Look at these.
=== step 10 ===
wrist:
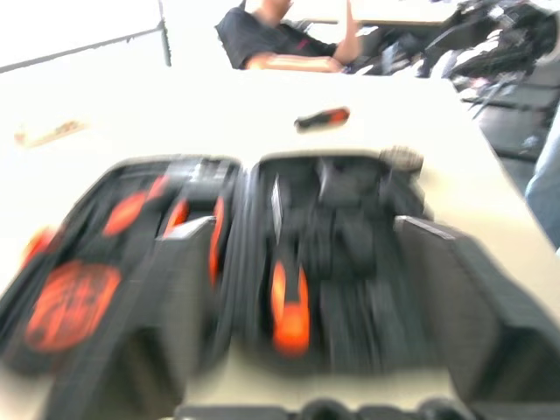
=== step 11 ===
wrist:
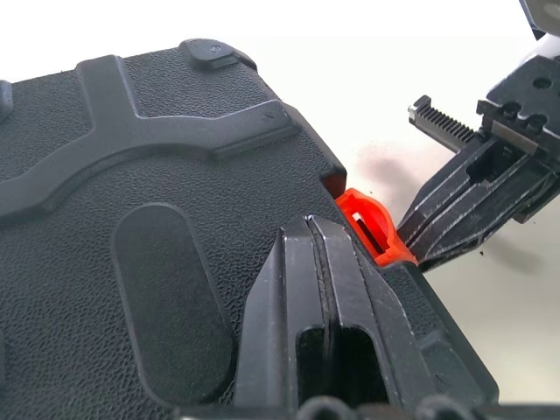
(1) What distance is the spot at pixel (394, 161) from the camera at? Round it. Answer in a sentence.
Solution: Seen from the camera, the spot at pixel (394, 161) lies at a depth of 20 centimeters.
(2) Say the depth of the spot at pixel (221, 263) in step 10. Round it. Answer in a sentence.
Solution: From where the picture was taken, the spot at pixel (221, 263) in step 10 is about 24 centimeters away.
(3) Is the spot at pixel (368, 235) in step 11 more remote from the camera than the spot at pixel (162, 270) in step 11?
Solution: yes
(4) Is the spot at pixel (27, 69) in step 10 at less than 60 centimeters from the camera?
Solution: no
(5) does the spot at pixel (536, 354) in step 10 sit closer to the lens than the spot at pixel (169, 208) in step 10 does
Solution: yes
